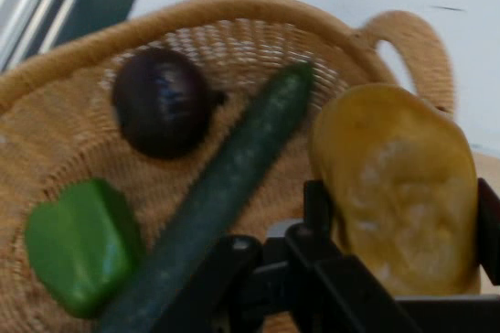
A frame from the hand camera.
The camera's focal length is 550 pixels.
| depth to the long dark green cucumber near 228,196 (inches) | 14.4 |
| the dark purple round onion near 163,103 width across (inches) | 3.0 |
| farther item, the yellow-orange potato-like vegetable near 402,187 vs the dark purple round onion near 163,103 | dark purple round onion |
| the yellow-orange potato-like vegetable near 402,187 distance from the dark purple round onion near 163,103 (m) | 0.250 |
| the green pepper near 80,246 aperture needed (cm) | 7.9 |
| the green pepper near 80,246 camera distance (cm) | 35.6 |
